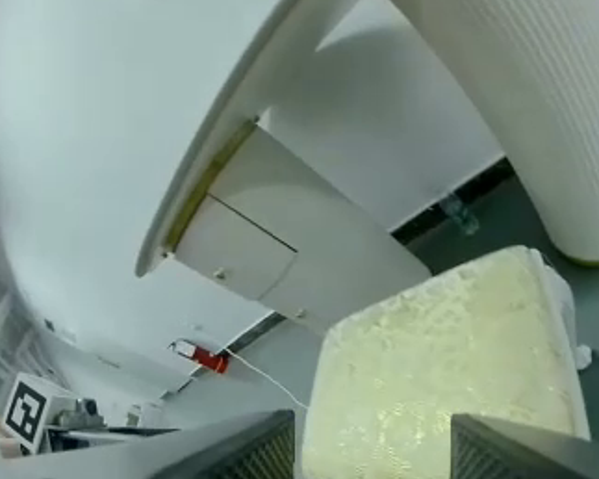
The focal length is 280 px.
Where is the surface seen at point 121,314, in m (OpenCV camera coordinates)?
(-1.289, 0.489, 1.876)

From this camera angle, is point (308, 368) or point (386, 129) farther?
point (308, 368)

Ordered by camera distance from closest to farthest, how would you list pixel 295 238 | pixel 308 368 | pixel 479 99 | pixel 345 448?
pixel 345 448
pixel 479 99
pixel 295 238
pixel 308 368

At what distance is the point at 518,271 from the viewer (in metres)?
0.206

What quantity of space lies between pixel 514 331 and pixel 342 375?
0.232 metres

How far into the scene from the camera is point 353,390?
0.310 meters

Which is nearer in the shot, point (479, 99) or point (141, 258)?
point (479, 99)

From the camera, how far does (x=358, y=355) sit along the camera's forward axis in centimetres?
33.5

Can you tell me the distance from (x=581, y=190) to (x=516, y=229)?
14.02 inches

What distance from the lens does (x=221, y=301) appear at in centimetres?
157.5

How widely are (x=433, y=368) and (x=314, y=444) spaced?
204 millimetres

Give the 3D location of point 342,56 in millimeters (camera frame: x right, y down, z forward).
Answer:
(88, -466, 660)

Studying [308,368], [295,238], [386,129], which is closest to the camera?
[295,238]

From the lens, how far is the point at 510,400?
0.153 meters

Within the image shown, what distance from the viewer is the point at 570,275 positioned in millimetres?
423

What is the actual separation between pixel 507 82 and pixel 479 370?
1.211ft

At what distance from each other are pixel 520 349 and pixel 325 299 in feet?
1.644

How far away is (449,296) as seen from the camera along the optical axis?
25.7 cm

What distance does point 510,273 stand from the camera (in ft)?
0.692

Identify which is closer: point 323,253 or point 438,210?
point 323,253

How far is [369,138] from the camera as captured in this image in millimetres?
786

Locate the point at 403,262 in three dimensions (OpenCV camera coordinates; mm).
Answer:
(288, 61, 743)

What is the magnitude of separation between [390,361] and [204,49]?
28.07 inches
